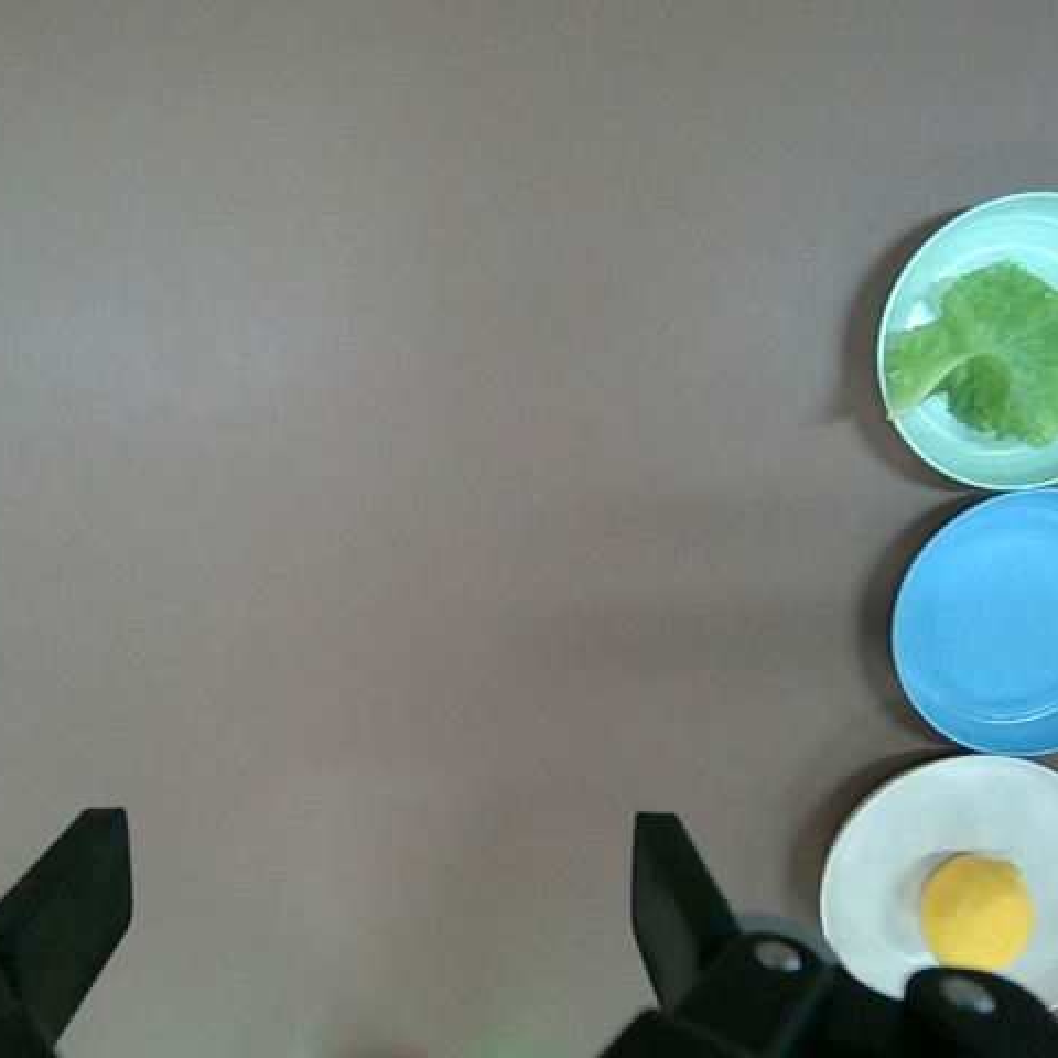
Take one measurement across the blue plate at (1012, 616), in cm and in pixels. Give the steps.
True span ≈ 19.8 cm
Edges: (1012, 492), (1012, 754)
Span in the image = 754 − 492 = 262 px
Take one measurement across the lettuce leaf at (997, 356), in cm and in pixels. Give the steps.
True span ≈ 11.5 cm
Edges: (983, 432), (1015, 266)
Span in the image = √((1015 − 983)² + (432 − 266)²) = 169 px
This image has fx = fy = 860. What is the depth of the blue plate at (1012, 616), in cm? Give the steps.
Distance from the camera = focal length × true span / span in the image = 860 × 19.8 / 262 = 65.0 cm
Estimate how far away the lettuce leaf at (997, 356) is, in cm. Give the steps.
Distance from the camera = focal length × true span / span in the image = 860 × 11.5 / 169 = 58.5 cm
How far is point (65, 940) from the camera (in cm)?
12.6
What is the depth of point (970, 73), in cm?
57.7
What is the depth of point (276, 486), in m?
0.626
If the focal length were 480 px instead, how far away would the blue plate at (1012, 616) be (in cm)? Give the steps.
Distance from the camera = focal length × true span / span in the image = 480 × 19.8 / 262 = 36.3 cm
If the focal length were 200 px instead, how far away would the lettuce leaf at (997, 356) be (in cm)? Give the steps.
Distance from the camera = focal length × true span / span in the image = 200 × 11.5 / 169 = 13.6 cm
